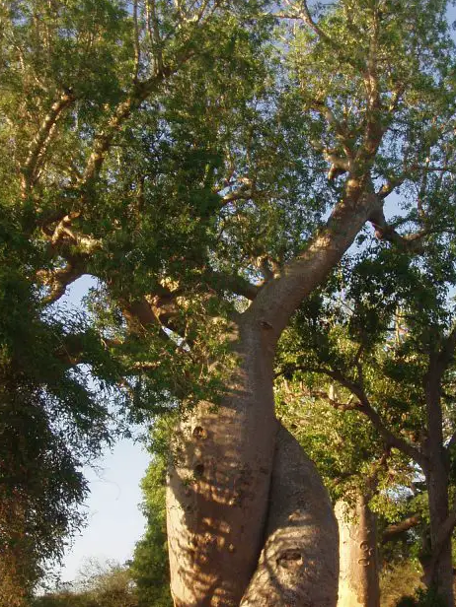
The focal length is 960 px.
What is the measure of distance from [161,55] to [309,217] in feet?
9.68

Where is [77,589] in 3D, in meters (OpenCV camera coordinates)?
(-3.35, 6.38, 21.33)

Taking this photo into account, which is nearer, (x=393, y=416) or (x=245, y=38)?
(x=245, y=38)

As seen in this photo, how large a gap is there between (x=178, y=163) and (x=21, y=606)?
4759 millimetres

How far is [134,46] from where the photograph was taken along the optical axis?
10.1 metres

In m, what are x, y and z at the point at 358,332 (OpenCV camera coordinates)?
(1.76, 0.39, 12.94)

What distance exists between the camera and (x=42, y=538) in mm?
8433

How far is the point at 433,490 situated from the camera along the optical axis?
40.3 feet

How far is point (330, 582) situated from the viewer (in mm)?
9852

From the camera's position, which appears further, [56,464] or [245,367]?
[245,367]

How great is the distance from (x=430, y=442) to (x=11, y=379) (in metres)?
6.01

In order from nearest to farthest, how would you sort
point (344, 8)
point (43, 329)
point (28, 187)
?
point (43, 329) → point (28, 187) → point (344, 8)

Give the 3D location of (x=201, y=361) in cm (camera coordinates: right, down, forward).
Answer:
(-28, 62, 1030)

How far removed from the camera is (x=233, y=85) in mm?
11132

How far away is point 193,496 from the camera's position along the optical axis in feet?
33.0

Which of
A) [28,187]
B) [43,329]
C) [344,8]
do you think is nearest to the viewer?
[43,329]

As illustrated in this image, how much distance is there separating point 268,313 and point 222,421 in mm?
1445

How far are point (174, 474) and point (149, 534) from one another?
38.7 feet

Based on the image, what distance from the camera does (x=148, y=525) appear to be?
21925 millimetres

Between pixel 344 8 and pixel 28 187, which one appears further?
pixel 344 8

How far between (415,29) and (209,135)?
3.48m

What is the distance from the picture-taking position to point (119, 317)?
11.1 metres

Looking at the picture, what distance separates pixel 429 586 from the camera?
38.4 feet
